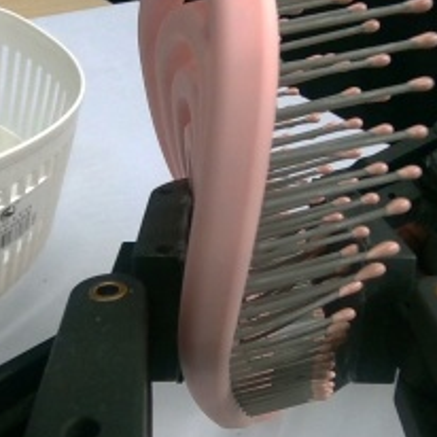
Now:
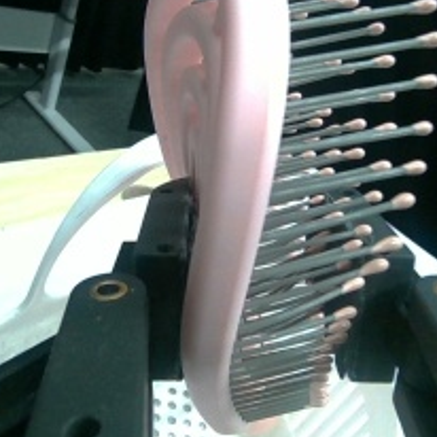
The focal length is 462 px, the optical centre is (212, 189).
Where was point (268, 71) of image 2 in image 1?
moved
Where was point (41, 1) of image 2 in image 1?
out of view
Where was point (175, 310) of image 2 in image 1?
on the gripper
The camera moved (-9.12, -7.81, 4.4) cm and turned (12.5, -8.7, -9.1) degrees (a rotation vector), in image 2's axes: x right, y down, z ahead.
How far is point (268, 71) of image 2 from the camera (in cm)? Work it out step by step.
Same point in image 1: it moved, so can't triangulate
Depth by eye ≈ 5.8 cm
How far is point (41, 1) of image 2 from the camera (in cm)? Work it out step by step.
Same point in image 1: out of view, so can't triangulate
Depth by eye ≈ 161.1 cm
